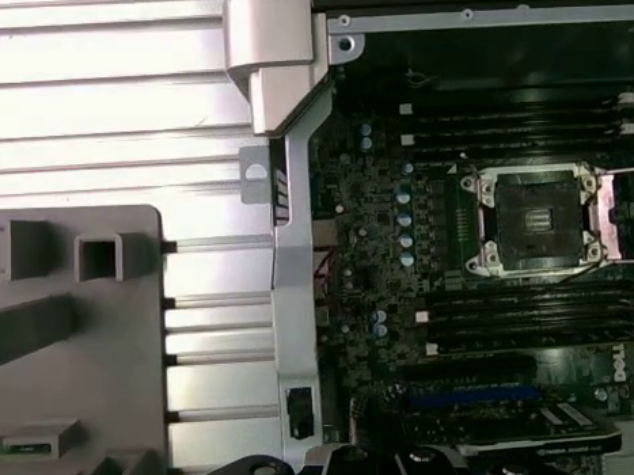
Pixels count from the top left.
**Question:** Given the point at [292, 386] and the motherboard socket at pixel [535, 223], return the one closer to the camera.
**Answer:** The point at [292, 386]

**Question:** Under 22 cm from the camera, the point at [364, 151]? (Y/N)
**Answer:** N

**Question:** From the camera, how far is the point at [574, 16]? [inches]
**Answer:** 8.2 in

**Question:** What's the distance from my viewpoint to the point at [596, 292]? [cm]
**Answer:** 35.5 cm

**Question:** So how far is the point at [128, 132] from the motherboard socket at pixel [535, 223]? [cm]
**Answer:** 29.0 cm

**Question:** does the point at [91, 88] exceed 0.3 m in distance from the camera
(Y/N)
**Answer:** Y

